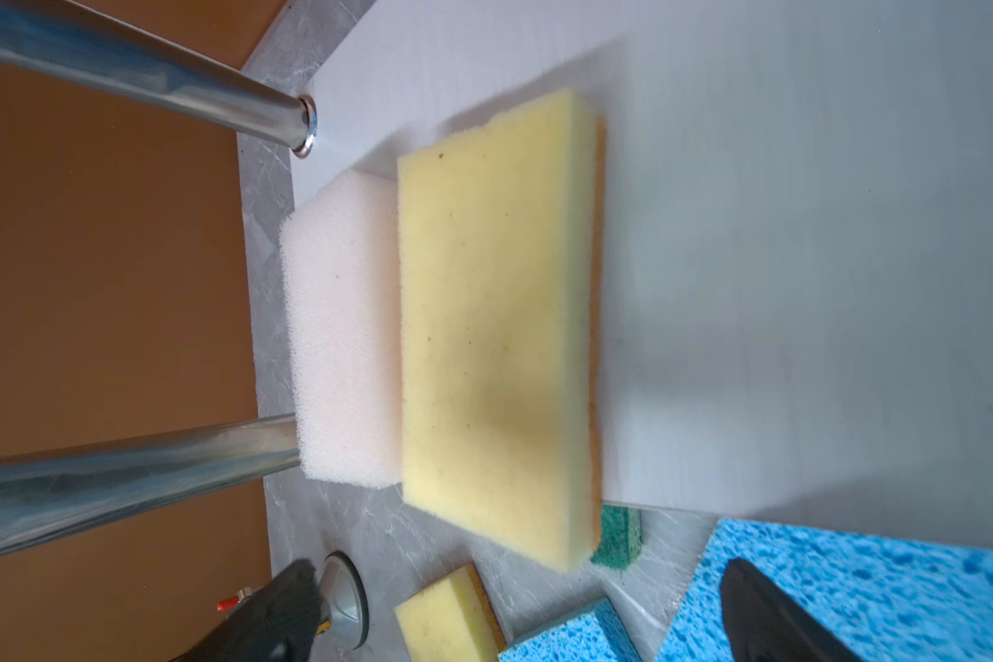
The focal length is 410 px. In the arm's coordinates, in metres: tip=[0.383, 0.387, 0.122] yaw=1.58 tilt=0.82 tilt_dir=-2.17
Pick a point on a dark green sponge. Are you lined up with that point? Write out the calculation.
Dark green sponge: pixel (618, 548)
Spot straight below the gripper: (552, 552)
Error right in the picture ~ -0.015 m (measured in the arm's xy plane; from this camera angle, the point appears right of the landing spot)
Error up in the picture ~ -0.030 m
Picture right, in the arm's axes = (cos(yaw), sin(yaw)) = (cos(1.58), sin(1.58)) = (-0.009, 1.000)
Picture up, in the arm's axes = (-sin(yaw), cos(yaw)) = (-1.000, -0.009)
Move = error right * picture right + error up * picture up = -0.015 * (-0.009, 1.000) + (-0.030) * (-1.000, -0.009) = (0.030, -0.015) m
New position = tip + move = (0.383, 0.387) + (0.030, -0.015) = (0.413, 0.372) m
Length of the move = sqrt(0.030**2 + (-0.015)**2) = 0.034 m
Lined up (within 0.02 m)? 0.034 >= 0.02, so no
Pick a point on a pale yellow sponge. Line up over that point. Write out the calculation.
Pale yellow sponge: pixel (453, 634)
Spot straight below the gripper: (552, 552)
Error right in the picture ~ -0.117 m
Error up in the picture ~ -0.109 m
Picture right, in the arm's axes = (cos(yaw), sin(yaw)) = (cos(1.58), sin(1.58)) = (-0.009, 1.000)
Picture up, in the arm's axes = (-sin(yaw), cos(yaw)) = (-1.000, -0.009)
Move = error right * picture right + error up * picture up = -0.117 * (-0.009, 1.000) + (-0.109) * (-1.000, -0.009) = (0.110, -0.116) m
New position = tip + move = (0.383, 0.387) + (0.110, -0.116) = (0.493, 0.271) m
Length of the move = sqrt(0.110**2 + (-0.116)**2) = 0.160 m
Lined up to begin with (within 0.02 m)? 0.160 >= 0.02, so no
